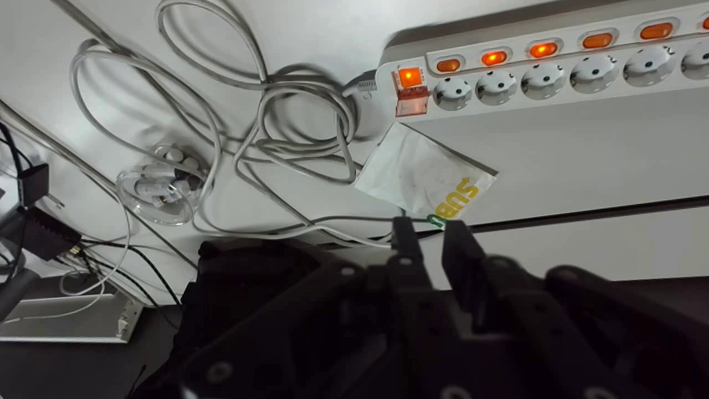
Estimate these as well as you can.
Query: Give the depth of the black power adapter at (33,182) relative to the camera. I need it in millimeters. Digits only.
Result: 728
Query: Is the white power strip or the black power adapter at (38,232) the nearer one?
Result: white power strip
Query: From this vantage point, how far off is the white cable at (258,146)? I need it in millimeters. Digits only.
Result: 556
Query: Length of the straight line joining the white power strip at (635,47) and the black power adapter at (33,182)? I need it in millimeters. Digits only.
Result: 905
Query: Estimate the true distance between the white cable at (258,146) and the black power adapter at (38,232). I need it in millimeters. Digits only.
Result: 610
